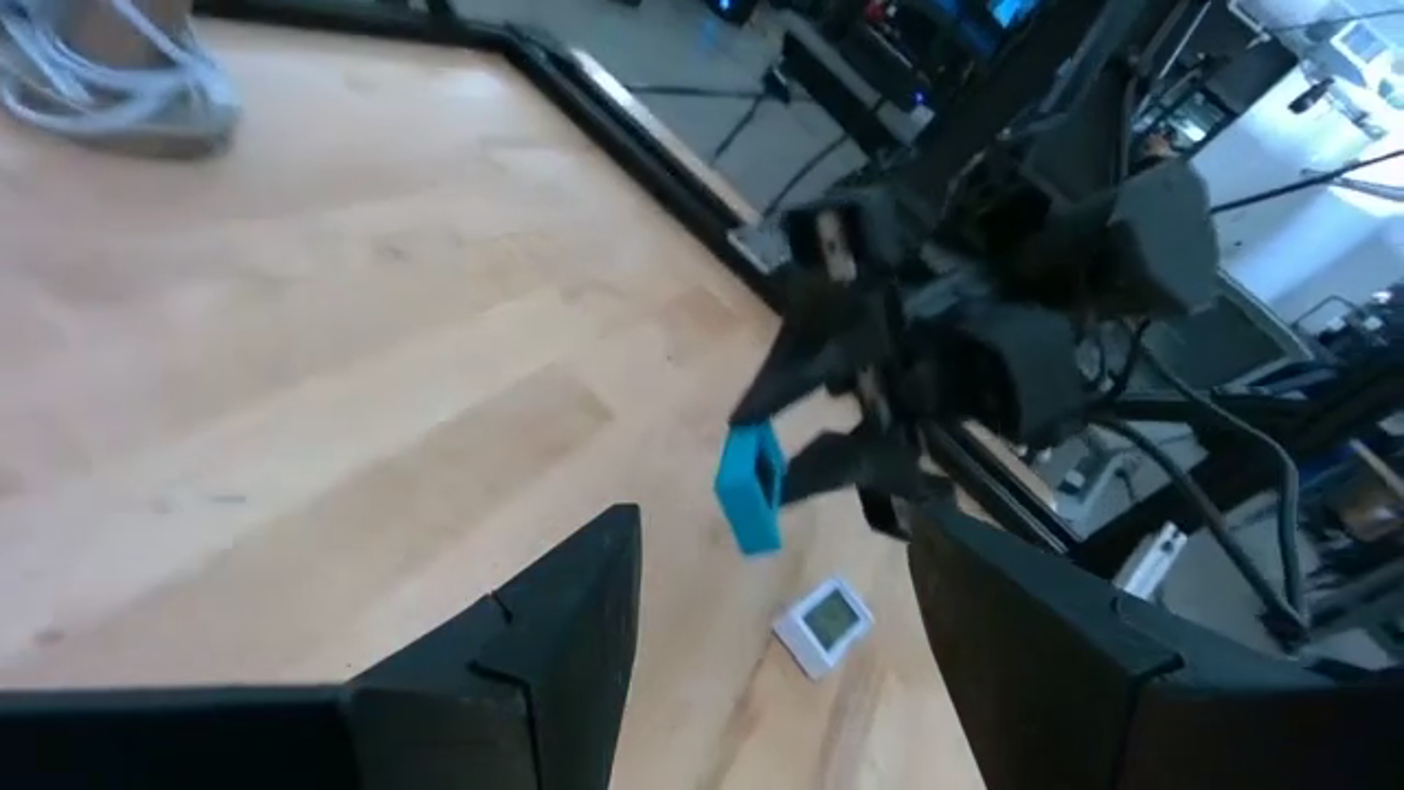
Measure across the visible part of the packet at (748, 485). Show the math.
Real span ≈ 5.4 cm
Edge pixels: (745, 554), (752, 424)
Apparent span = √((752 - 745)² + (554 - 424)²) = 130 px
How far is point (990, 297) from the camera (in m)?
0.34
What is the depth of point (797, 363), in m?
0.32
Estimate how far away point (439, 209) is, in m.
0.45
